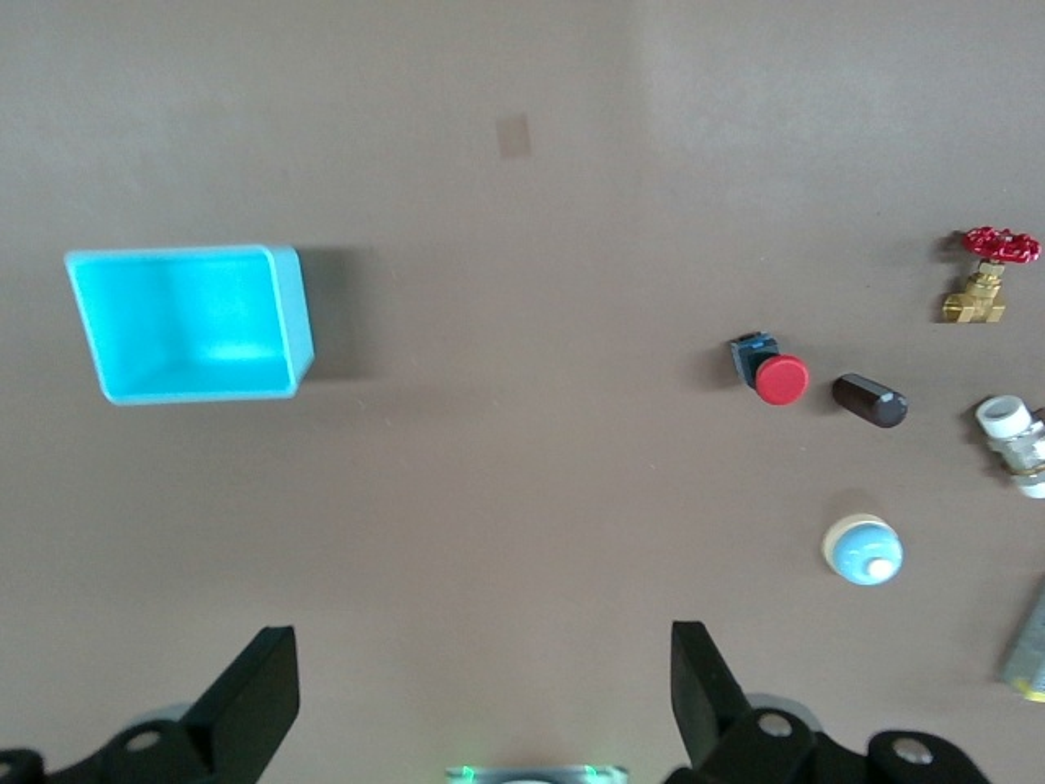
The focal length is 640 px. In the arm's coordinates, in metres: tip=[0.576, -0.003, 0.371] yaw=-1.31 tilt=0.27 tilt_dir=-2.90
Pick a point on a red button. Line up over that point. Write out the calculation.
Red button: at (781, 376)
Where the gripper would land: (516, 314)
Error right in the picture ≈ 0.193 m
Error up in the picture ≈ -0.031 m
Picture right, in the arm's axes = (cos(yaw), sin(yaw)) = (cos(-1.31), sin(-1.31)) = (0.258, -0.966)
Picture up, in the arm's axes = (-sin(yaw), cos(yaw)) = (0.966, 0.258)
Move = error right · picture right + error up · picture up = 0.193 · (0.258, -0.966) + (-0.031) · (0.966, 0.258) = (0.020, -0.194) m
Target = tip + move = (0.576, -0.003) + (0.020, -0.194) = (0.596, -0.197) m
Distance to move = √(0.020² + (-0.194)²) = 0.195 m
Lined up before moving (within 0.02 m)? 0.195 ≥ 0.02, so no
